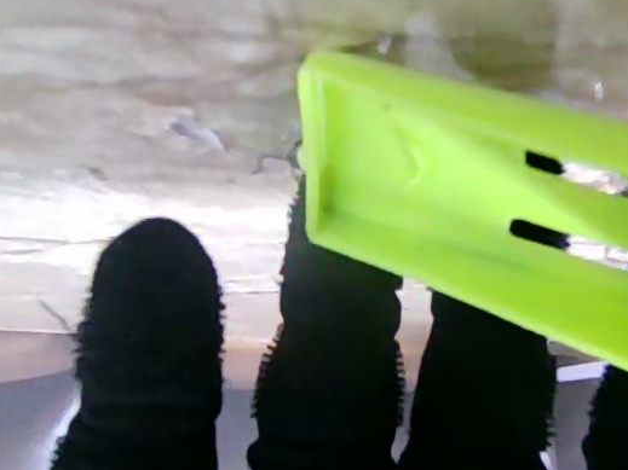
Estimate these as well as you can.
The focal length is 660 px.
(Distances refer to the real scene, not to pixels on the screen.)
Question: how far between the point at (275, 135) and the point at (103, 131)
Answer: Straight-line distance, the point at (275, 135) to the point at (103, 131): 2.9 cm.

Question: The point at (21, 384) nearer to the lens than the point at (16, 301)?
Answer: no

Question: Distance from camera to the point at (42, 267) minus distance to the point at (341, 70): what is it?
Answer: The front-to-back separation from the point at (341, 70) back to the point at (42, 267) is 16.1 cm.

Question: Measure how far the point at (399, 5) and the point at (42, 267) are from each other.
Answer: The Euclidean distance from the point at (399, 5) to the point at (42, 267) measures 19.7 cm.

